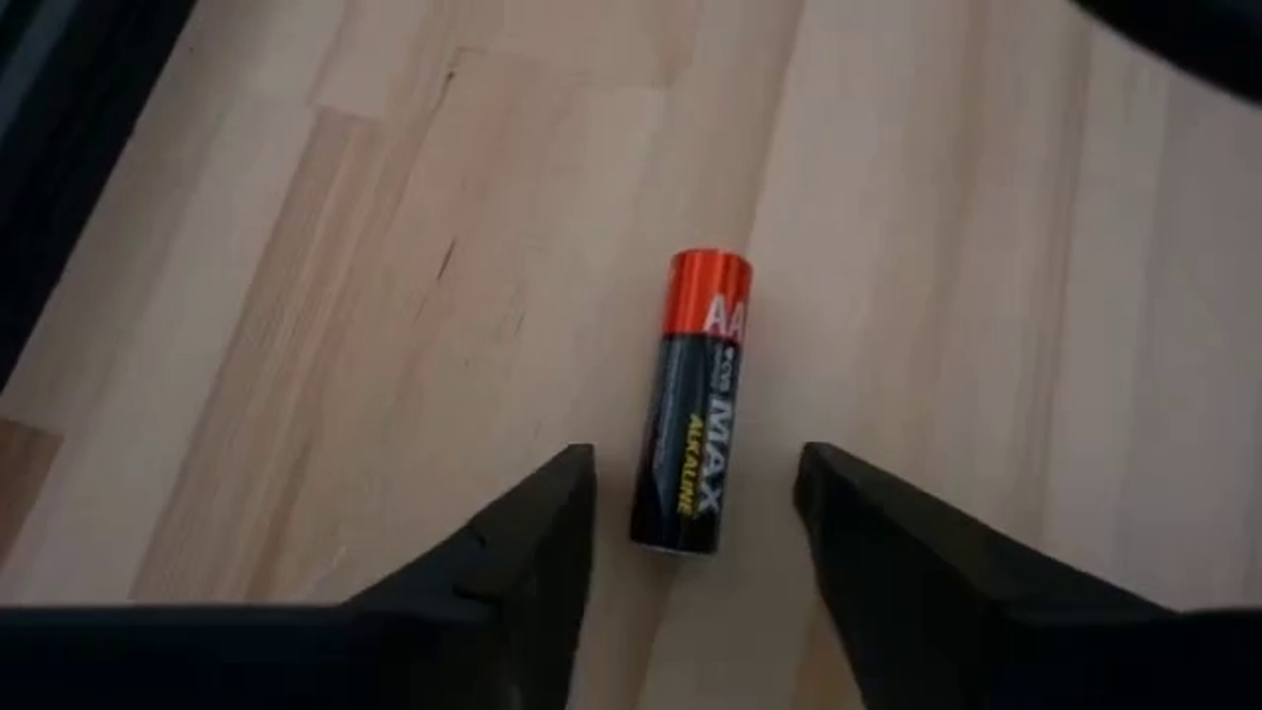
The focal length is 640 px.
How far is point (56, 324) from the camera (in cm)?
12.0
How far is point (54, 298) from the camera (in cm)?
12.1
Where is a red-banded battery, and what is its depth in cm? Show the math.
Pixel: (695, 401)
Opposite edges: (671, 551), (710, 250)
Size in the image = sqrt((710 - 671)^2 + (551 - 250)^2) = 304 px
Physical size ≈ 4.6 cm
Depth = focal length * physical size / size in the image = 640 * 4.6 / 304 = 9.7 cm
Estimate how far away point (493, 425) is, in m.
0.110
